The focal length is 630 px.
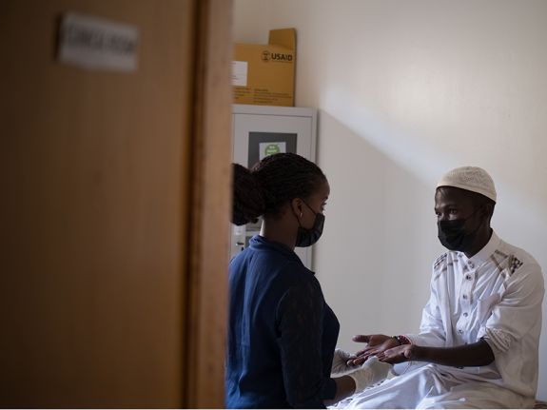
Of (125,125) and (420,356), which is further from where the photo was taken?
(420,356)

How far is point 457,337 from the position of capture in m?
2.55

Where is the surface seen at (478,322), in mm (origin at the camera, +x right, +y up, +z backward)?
(794, -452, -2433)

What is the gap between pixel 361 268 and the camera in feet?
13.0

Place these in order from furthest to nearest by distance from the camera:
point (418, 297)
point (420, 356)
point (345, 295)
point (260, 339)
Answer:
point (345, 295), point (418, 297), point (420, 356), point (260, 339)

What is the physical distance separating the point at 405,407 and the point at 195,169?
171 centimetres

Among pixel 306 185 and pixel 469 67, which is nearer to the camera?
pixel 306 185

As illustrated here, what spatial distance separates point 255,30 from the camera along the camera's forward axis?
4735 millimetres

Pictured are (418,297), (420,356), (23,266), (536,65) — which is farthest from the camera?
(418,297)

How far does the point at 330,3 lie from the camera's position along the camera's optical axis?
165 inches

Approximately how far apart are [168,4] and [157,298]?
46 centimetres

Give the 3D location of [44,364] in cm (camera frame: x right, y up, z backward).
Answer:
(-32, -22, -89)

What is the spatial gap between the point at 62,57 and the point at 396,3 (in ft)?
10.3

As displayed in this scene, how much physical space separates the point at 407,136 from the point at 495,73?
701 millimetres

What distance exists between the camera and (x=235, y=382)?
1.87 metres

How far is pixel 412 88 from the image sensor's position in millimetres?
3563

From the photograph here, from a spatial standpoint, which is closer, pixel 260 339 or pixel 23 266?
pixel 23 266

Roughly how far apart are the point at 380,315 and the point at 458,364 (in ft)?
4.95

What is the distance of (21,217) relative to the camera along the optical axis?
854 mm

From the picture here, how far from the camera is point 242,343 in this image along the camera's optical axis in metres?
1.84

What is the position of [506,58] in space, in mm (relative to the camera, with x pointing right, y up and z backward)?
(1089, 685, -2940)

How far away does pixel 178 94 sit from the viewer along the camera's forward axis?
3.29 feet

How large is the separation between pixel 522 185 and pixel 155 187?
229 centimetres
